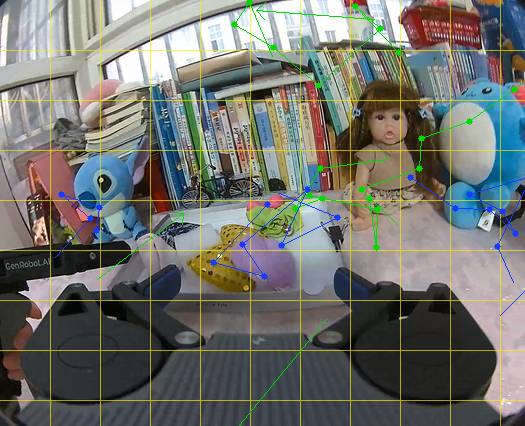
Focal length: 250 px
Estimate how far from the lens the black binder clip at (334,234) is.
approximately 29.8 cm
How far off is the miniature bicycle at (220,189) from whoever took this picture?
approximately 53.4 cm
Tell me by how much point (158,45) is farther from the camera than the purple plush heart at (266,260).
approximately 41.3 cm
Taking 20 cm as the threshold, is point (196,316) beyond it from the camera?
yes
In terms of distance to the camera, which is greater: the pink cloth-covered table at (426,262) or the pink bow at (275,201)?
the pink bow
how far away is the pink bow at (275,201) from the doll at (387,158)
approximately 20.5 cm
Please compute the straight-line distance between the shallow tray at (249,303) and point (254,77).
approximately 41.8 cm
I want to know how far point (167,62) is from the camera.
approximately 70.3 cm
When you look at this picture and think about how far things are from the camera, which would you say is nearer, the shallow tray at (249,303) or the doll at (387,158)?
the shallow tray
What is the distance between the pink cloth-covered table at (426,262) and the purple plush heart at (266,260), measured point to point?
approximately 20.7 cm
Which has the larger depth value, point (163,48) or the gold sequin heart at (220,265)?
point (163,48)
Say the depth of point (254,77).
approximately 44.5 cm
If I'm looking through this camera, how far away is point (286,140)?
approximately 50.3 cm
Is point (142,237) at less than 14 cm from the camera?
no
